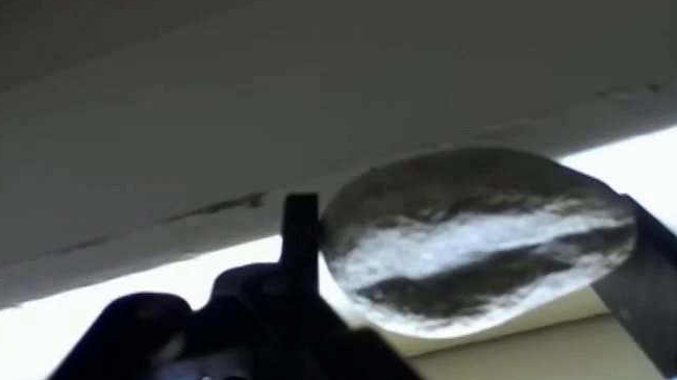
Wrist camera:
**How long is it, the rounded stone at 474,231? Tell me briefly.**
Around 5.7 centimetres long.

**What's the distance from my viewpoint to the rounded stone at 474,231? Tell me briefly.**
14.3 centimetres from the camera.

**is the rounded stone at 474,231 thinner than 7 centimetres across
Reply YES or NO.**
YES

